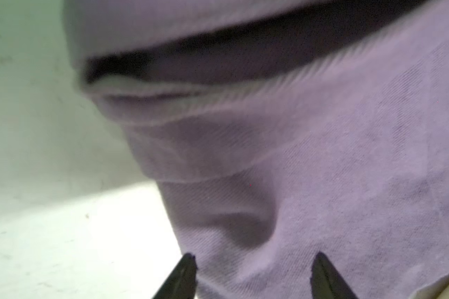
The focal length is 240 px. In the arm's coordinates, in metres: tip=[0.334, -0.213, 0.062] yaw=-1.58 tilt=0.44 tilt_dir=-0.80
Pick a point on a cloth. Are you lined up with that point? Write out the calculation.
Cloth: pixel (371, 128)
Where the gripper would land: (223, 206)
Gap right in the image ~ 0.067 m
Gap up in the image ~ 0.048 m
Image right, in the arm's axes = (cos(yaw), sin(yaw)) = (cos(-1.58), sin(-1.58)) = (-0.009, -1.000)
Image up, in the arm's axes = (-sin(yaw), cos(yaw)) = (1.000, -0.009)
Move = gap right * image right + gap up * image up = 0.067 * (-0.009, -1.000) + 0.048 * (1.000, -0.009) = (0.047, -0.067) m
Goal = tip + move = (0.334, -0.213) + (0.047, -0.067) = (0.381, -0.280) m
Distance to move = sqrt(0.047**2 + (-0.067)**2) = 0.082 m
Lined up (within 0.02 m)? 0.082 >= 0.02, so no
